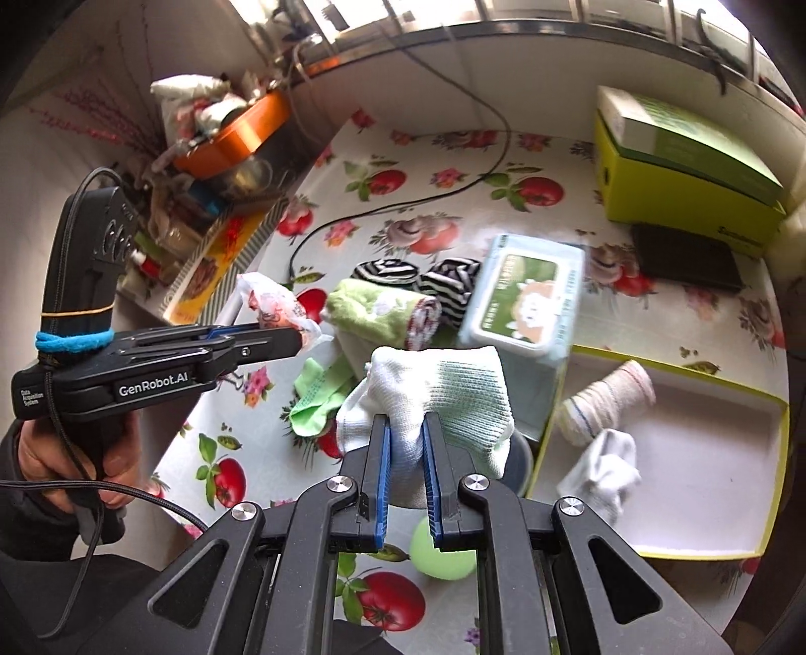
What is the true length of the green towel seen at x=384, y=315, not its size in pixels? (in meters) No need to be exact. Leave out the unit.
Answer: 0.11
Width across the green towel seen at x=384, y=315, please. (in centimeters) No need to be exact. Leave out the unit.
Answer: 5
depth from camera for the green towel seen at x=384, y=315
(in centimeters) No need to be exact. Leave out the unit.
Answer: 27
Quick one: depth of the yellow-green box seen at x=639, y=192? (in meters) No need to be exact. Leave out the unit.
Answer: 0.25
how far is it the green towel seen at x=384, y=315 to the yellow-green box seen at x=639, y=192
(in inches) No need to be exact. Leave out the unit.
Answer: 13
